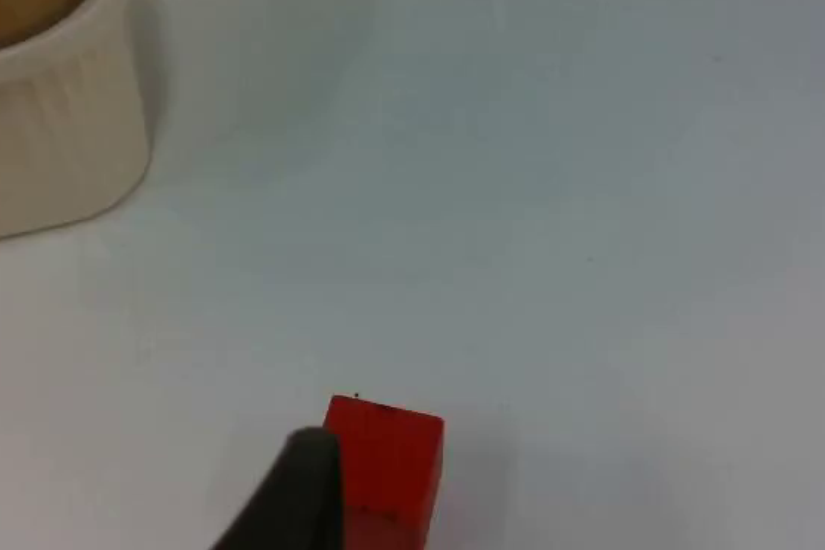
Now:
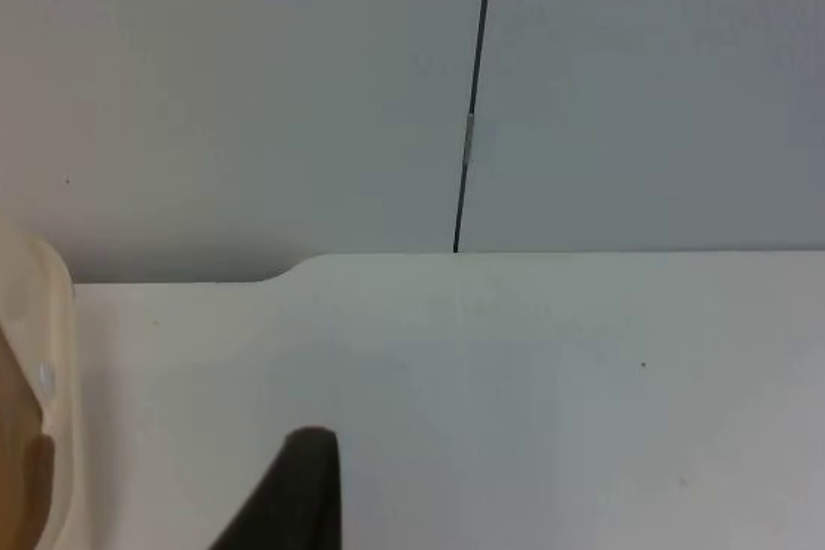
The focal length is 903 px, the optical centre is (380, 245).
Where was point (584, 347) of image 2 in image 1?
out of view
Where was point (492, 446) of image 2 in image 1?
[527, 41]
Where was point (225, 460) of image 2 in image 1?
[267, 57]
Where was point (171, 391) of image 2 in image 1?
[214, 13]
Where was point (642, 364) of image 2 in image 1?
out of view
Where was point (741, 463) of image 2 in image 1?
[776, 43]
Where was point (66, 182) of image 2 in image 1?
out of view
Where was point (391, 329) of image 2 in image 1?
out of view
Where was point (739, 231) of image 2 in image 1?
out of view
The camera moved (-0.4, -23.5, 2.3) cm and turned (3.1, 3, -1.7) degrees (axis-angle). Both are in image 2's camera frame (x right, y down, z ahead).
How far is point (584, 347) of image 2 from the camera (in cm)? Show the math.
Match in image 1: out of view, so can't triangulate
Depth ~ 65.9 cm
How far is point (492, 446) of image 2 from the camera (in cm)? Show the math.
Match in image 1: (527, 41)
Lens distortion: small
Without the rotation = (527, 41) rotated by (-3.1, -3, 1.7) degrees = (483, 97)
Parallax in y = 97 - 446 = -349 px
Pixels from centre = 97 - 245 = -148 px
Depth = (focal length * move down - pixels from centre * move ahead) / parallax = (903 * (-23.5) - (-148) * 2.3) / (-349) = (-21220.5 - (-340.4)) / (-349) = -20880.1 / (-349) = 59.8 cm
